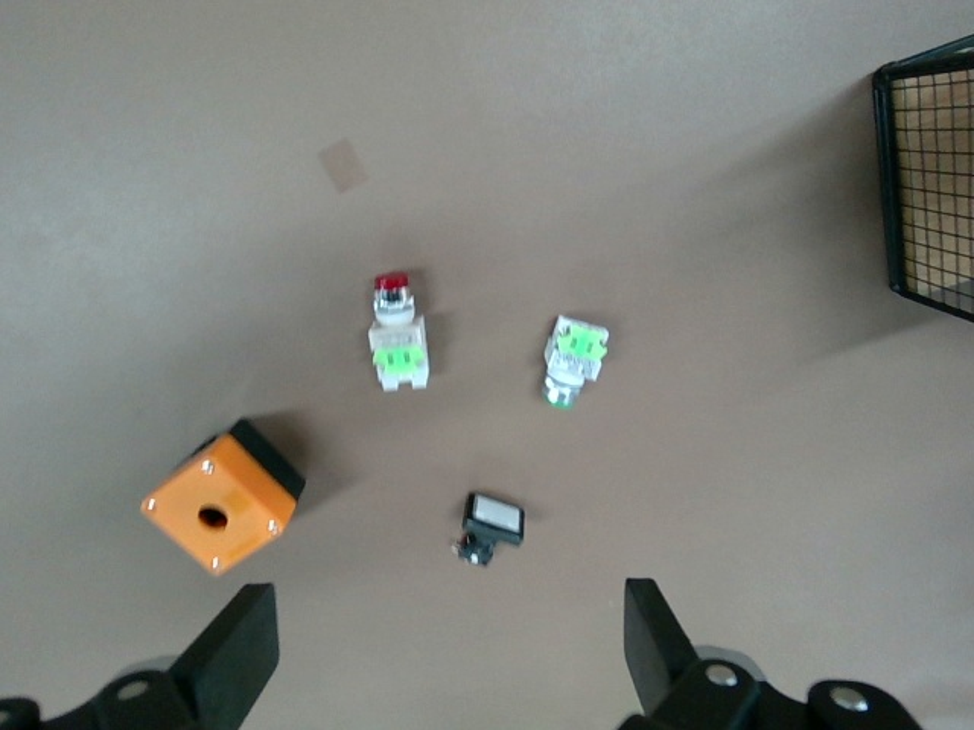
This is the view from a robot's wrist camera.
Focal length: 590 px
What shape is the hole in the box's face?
Round
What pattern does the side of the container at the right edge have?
It has a grid of thin dark wires.
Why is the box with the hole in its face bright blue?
It isn't blue; its face is orange.
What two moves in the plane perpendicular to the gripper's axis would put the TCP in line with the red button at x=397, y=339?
Go 2.2 in left and 2.5 in up.
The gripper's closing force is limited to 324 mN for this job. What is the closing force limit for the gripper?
324 mN
